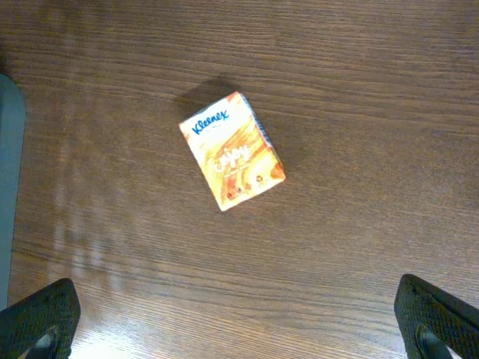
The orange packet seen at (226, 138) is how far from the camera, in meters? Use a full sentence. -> The depth of the orange packet seen at (226, 138) is 0.237 m.
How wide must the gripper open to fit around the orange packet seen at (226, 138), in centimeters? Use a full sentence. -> The estimated width of the orange packet seen at (226, 138) is 5.3 cm.
